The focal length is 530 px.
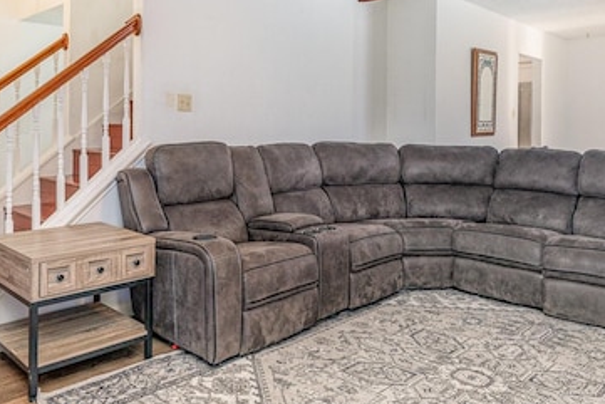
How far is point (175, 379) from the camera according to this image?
2.64m

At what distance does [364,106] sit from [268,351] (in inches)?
122

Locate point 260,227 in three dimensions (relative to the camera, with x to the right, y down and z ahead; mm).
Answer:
(-279, 156, 3552)

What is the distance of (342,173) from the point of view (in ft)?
14.3

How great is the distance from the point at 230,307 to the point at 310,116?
246 centimetres

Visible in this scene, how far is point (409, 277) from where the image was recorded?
404 centimetres

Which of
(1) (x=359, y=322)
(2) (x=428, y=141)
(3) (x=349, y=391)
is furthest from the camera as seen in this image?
(2) (x=428, y=141)

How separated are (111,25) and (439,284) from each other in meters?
3.49

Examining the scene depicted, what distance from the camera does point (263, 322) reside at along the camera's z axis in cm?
293

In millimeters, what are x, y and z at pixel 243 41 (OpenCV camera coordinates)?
(-468, -1283, 4110)

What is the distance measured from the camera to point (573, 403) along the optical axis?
2.47m

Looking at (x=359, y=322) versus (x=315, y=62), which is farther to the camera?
(x=315, y=62)

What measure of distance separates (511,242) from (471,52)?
2.64m

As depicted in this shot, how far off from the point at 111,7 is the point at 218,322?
10.5 feet

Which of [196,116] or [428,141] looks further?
[428,141]

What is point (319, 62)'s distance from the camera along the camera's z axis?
4801 mm

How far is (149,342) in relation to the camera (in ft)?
9.28

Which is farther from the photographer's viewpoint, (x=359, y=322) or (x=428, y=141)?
(x=428, y=141)

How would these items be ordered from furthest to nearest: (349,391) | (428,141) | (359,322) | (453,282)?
(428,141) > (453,282) > (359,322) > (349,391)

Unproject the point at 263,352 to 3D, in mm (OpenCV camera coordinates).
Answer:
(-208, 789, 2935)

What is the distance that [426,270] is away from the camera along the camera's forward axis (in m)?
4.05

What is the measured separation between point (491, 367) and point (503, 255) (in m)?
1.19

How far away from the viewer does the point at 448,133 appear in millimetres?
5398
